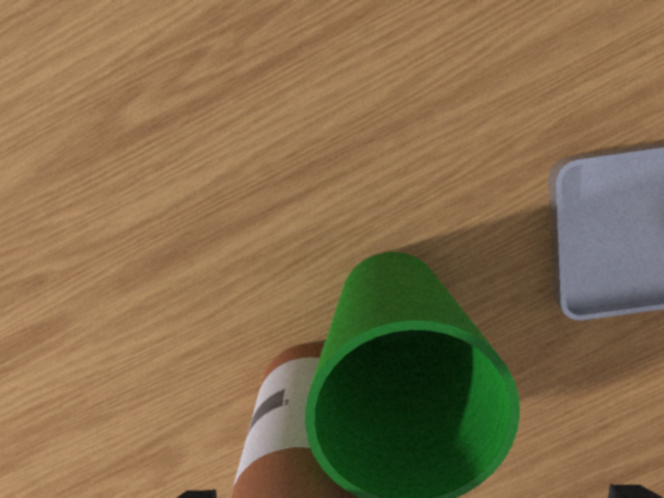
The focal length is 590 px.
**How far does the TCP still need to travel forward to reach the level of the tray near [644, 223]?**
~13.9 cm

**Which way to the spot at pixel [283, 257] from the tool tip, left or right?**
Left

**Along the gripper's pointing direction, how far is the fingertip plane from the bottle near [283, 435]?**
~6.4 cm

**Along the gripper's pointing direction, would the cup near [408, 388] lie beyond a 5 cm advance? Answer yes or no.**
Yes

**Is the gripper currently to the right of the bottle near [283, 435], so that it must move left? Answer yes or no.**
Yes

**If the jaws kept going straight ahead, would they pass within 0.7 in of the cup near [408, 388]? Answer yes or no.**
No

